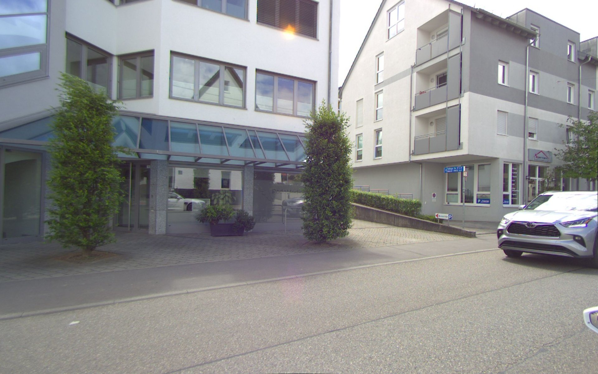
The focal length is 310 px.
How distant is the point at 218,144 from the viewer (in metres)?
13.4

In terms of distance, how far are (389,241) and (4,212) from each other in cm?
1169

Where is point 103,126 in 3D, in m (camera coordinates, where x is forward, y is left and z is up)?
(6.83, 4.39, 1.35)

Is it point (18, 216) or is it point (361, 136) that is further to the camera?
point (361, 136)

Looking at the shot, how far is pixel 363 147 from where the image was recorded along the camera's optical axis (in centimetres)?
2554

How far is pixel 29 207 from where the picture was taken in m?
8.88

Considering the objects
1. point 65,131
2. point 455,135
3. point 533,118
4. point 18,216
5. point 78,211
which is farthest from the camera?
point 533,118

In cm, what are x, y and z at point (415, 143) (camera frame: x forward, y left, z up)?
(2029, -753, 293)

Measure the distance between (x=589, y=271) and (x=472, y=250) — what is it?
268 centimetres

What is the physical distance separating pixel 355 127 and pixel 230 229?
18.9m

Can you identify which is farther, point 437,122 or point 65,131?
point 437,122

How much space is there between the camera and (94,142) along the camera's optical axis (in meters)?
6.51

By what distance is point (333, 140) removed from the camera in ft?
30.3

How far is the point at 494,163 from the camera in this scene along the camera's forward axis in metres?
18.3

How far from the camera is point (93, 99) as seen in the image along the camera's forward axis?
258 inches

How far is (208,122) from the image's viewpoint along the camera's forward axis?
1088 centimetres

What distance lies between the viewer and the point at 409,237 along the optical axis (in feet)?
35.8

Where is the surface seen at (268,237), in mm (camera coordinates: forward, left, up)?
(9678, 1048, -1475)

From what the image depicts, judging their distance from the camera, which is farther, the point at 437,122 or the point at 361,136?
the point at 361,136

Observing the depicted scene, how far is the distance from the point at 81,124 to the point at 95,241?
244cm

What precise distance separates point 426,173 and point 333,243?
14.5 meters

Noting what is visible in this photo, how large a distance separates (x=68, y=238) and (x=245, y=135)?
21.8 ft

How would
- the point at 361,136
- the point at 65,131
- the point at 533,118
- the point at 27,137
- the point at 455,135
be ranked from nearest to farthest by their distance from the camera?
the point at 65,131 → the point at 27,137 → the point at 455,135 → the point at 533,118 → the point at 361,136
